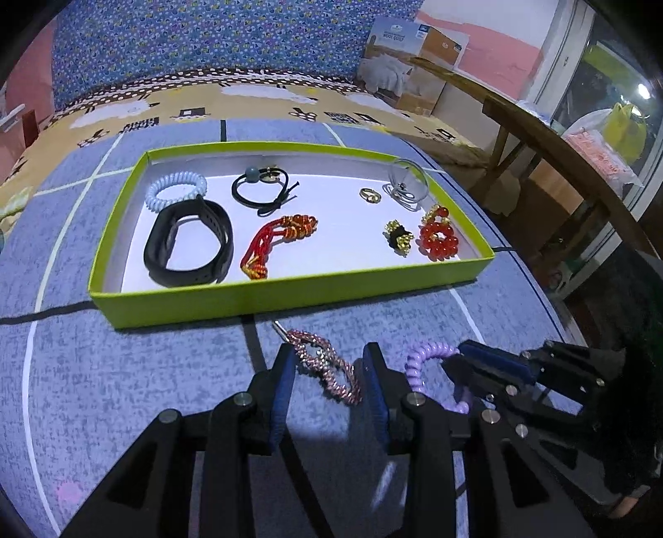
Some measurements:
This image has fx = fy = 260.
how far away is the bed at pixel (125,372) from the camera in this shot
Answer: 93 millimetres.
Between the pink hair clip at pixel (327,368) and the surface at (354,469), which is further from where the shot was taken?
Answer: The pink hair clip at pixel (327,368).
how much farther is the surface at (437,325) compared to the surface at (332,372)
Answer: 39 millimetres.
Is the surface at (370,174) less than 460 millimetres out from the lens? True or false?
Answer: True.
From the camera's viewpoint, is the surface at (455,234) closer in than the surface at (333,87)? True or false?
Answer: True.
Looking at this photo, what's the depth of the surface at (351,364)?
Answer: 131 millimetres.
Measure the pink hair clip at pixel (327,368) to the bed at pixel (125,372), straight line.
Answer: 107 millimetres.
